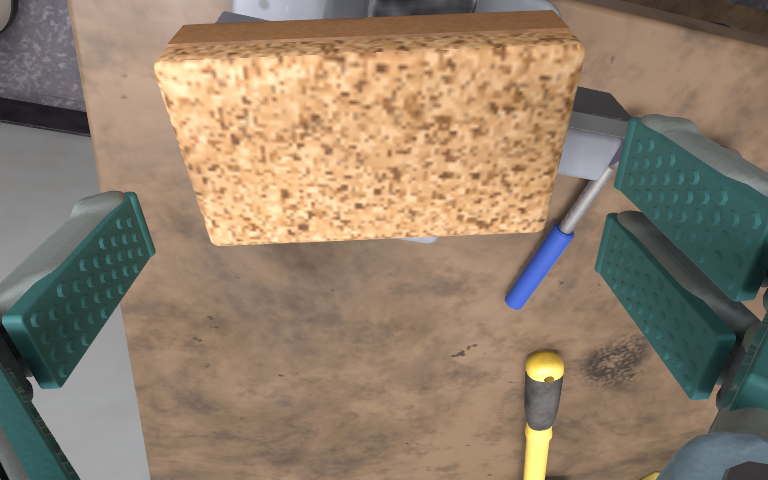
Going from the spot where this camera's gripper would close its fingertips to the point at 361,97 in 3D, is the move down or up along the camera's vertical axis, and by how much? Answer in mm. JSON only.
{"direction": "up", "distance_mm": 30}

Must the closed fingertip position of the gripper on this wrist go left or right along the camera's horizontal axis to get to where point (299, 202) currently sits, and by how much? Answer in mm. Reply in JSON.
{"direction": "left", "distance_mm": 24}

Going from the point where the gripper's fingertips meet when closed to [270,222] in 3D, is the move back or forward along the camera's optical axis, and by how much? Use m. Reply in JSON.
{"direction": "forward", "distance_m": 0.026}

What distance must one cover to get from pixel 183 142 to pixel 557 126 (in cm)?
10.3

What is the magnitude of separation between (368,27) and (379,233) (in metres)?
0.06

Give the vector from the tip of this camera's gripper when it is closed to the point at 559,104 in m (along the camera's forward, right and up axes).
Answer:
(0.004, 0.048, 0.029)

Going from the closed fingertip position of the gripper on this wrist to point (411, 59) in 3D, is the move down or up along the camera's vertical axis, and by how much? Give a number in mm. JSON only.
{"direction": "up", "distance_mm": 37}

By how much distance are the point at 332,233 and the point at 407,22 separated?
0.218ft

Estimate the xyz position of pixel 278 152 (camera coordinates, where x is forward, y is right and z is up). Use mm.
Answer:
(140, -30, 25)

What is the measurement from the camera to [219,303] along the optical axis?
403 millimetres

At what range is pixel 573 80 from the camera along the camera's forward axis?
0.13 meters

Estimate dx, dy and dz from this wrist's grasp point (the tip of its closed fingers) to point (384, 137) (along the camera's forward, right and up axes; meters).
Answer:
(0.008, 0.001, 0.021)

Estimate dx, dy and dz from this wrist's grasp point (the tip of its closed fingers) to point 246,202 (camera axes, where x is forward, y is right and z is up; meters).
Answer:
(0.021, -0.040, 0.004)

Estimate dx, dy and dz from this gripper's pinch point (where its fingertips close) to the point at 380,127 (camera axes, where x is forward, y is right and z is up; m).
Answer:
(0.006, 0.000, 0.023)

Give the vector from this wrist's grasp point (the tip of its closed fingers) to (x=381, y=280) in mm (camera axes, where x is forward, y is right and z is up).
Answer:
(262, -1, -40)

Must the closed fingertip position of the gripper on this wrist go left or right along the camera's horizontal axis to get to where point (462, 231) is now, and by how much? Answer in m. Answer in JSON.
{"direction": "right", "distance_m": 0.027}

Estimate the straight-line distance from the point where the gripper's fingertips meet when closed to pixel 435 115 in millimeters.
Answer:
30

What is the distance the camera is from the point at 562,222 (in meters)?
0.34

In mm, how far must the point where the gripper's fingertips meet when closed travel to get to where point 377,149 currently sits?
21

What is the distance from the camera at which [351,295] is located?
40.3 cm
